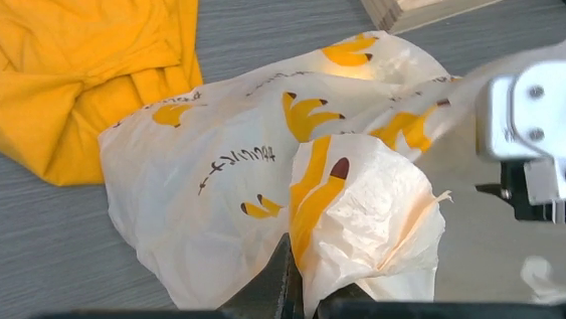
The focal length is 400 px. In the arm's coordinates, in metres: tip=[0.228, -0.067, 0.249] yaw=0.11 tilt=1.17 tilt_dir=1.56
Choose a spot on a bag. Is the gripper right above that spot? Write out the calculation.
Bag: pixel (361, 215)
Going straight down, the gripper lands at: (302, 241)
Gap right in the picture ≈ 0.000 m
Gap up in the picture ≈ -0.002 m
Picture right, in the arm's axes = (cos(yaw), sin(yaw)) = (cos(0.11), sin(0.11)) = (0.994, 0.110)
Picture up, in the arm's axes = (-sin(yaw), cos(yaw)) = (-0.110, 0.994)
Move = gap right * picture right + gap up * picture up = 0.000 * (0.994, 0.110) + (-0.002) * (-0.110, 0.994) = (0.000, -0.002) m
Target = tip + move = (0.228, -0.067) + (0.000, -0.002) = (0.228, -0.069) m
Length of the move = sqrt(0.000^2 + (-0.002)^2) = 0.002 m
Lined up (within 0.02 m)? 0.002 < 0.02, so yes
